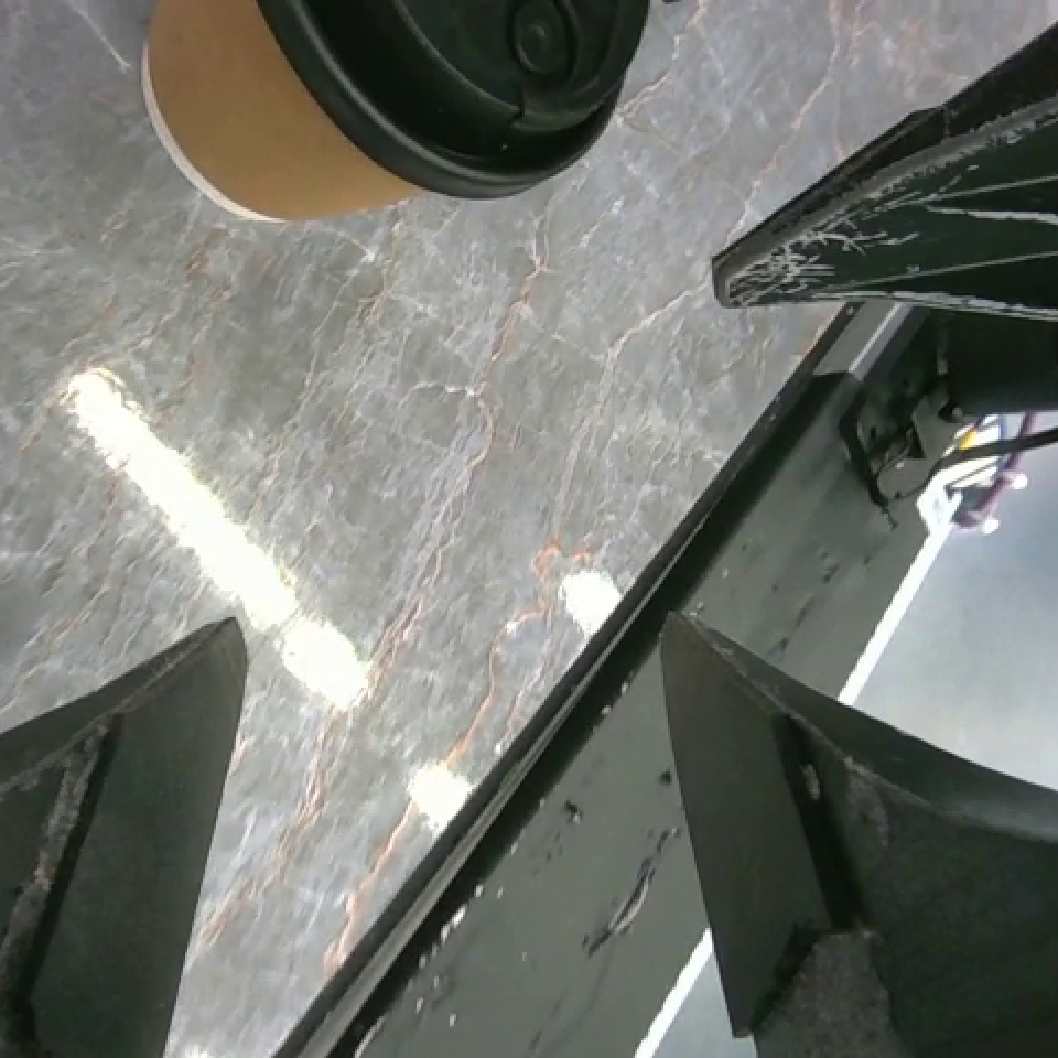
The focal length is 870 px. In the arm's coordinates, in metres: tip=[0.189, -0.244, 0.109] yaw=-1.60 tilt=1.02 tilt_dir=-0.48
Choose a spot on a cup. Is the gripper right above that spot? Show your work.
Cup: pixel (298, 109)
Going straight down, the gripper lands at: (236, 600)
Gap right in the image ≈ -0.017 m, after correcting for the viewing angle (in raw pixels, the point is right of the landing spot)
Gap up in the image ≈ 0.098 m
Image right, in the arm's axes = (cos(yaw), sin(yaw)) = (cos(-1.60), sin(-1.60)) = (-0.029, -1.000)
Image up, in the arm's axes = (-sin(yaw), cos(yaw)) = (1.000, -0.029)
Move = gap right × image right + gap up × image up = -0.017 × (-0.029, -1.000) + 0.098 × (1.000, -0.029) = (0.098, 0.014) m
Target = tip + move = (0.189, -0.244) + (0.098, 0.014) = (0.287, -0.230) m
Length of the move = √(0.098² + 0.014²) = 0.099 m
Lined up (within 0.02 m)? 0.099 ≥ 0.02, so no
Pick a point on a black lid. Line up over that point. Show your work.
Black lid: pixel (474, 98)
Going straight down, the gripper lands at: (236, 600)
Gap right in the image ≈ -0.001 m
Gap up in the image ≈ 0.090 m
Image right, in the arm's axes = (cos(yaw), sin(yaw)) = (cos(-1.60), sin(-1.60)) = (-0.029, -1.000)
Image up, in the arm's axes = (-sin(yaw), cos(yaw)) = (1.000, -0.029)
Move = gap right × image right + gap up × image up = -0.001 × (-0.029, -1.000) + 0.090 × (1.000, -0.029) = (0.090, -0.002) m
Target = tip + move = (0.189, -0.244) + (0.090, -0.002) = (0.279, -0.246) m
Length of the move = √(0.090² + (-0.002)²) = 0.090 m
Lined up before the move (within 0.02 m)? 0.090 ≥ 0.02, so no
